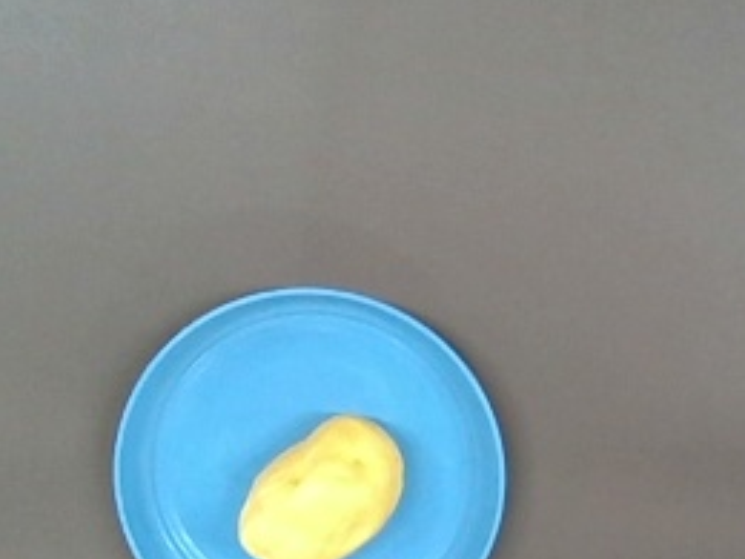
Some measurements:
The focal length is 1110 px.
If a sorter got both items wrong, which would it have put in the 'small' bin: the yellow potato at (x=330, y=488) or the blue plate at (x=262, y=368)?
the blue plate
If each were laid down on its own shelf, which would need the longer shelf, the blue plate at (x=262, y=368) or the yellow potato at (x=330, y=488)?
the blue plate
